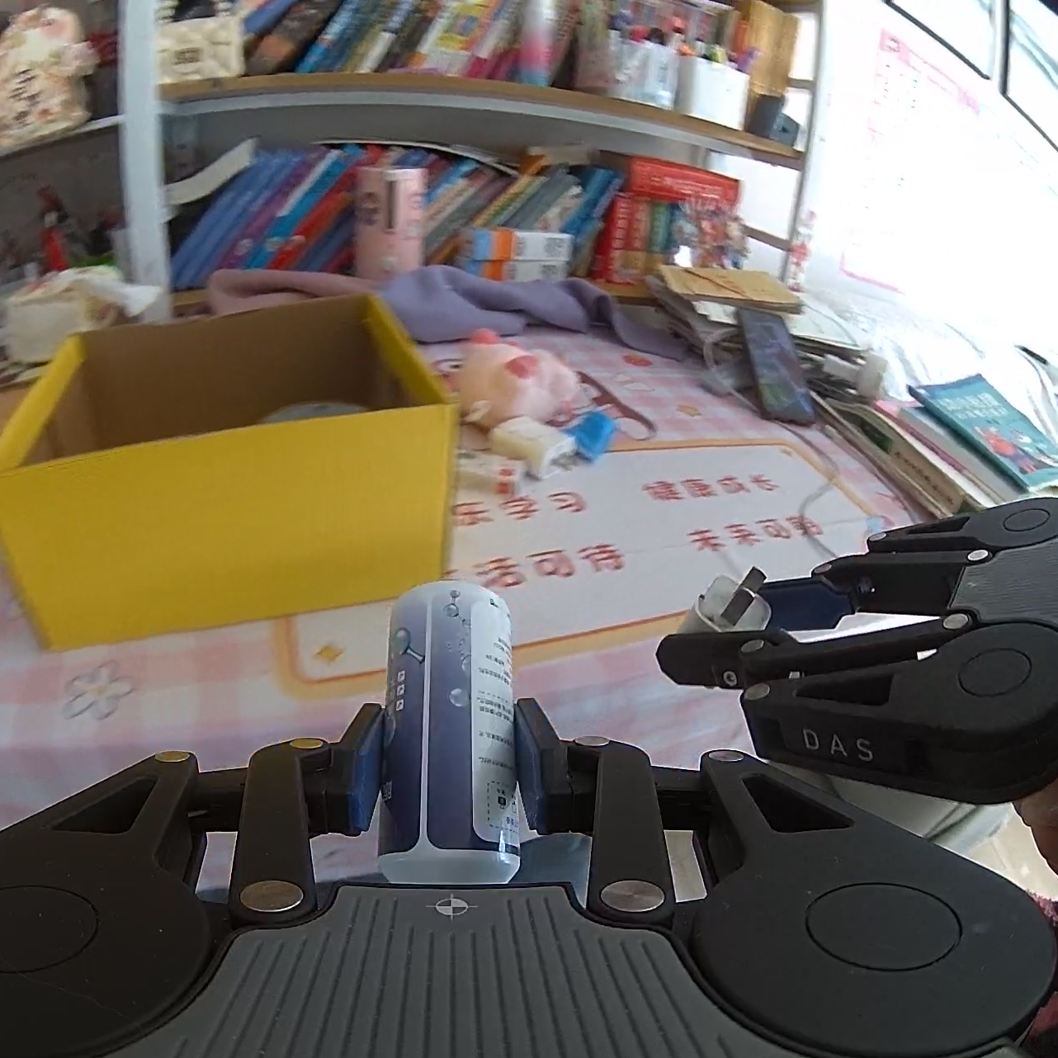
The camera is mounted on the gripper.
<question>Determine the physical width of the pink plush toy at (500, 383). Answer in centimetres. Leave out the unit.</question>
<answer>6.1</answer>
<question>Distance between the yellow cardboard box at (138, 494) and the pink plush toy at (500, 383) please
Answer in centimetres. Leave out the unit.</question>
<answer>29.7</answer>
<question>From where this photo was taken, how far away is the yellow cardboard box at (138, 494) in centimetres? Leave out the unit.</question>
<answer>25.5</answer>
